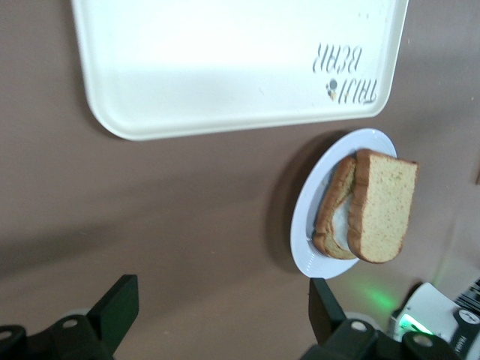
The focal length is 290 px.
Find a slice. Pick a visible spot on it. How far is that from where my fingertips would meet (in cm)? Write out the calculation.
Where the fingertips would meet: at (224, 293), depth: about 16.4 cm
Slice: at (385, 179), depth: about 37.0 cm
Forward = object depth - fingertip depth = 37.0 - 16.4 = 20.6 cm
Right of the fingertips: about 19.4 cm
Down from the fingertips: about -6.7 cm
Straight-line distance = sqrt(forward^2 + right^2 + down^2) = sqrt(20.6^2 + 19.4^2 + (-6.7)^2) = 29.1 cm
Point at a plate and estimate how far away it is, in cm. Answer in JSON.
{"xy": [312, 262], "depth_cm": 39.4}
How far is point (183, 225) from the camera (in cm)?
29.6
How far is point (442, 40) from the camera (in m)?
0.458
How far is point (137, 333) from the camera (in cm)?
30.5
